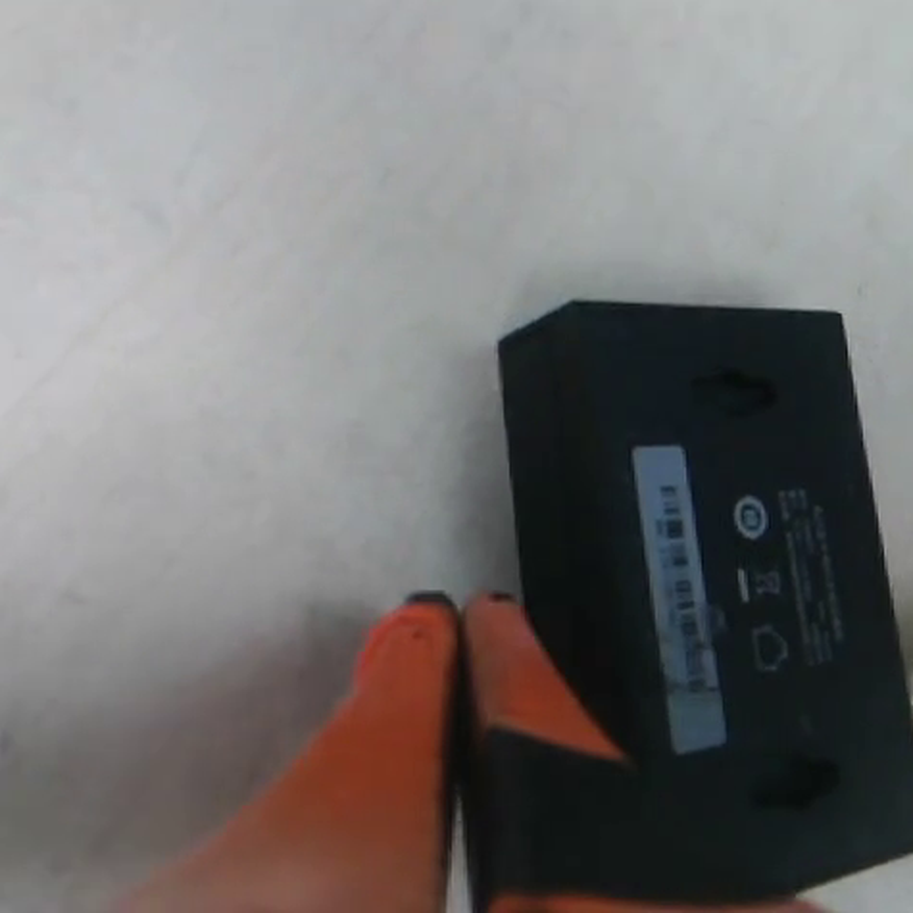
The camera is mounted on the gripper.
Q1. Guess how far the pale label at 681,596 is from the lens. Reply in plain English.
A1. The z-distance from the camera to the pale label at 681,596 is 11.9 centimetres.

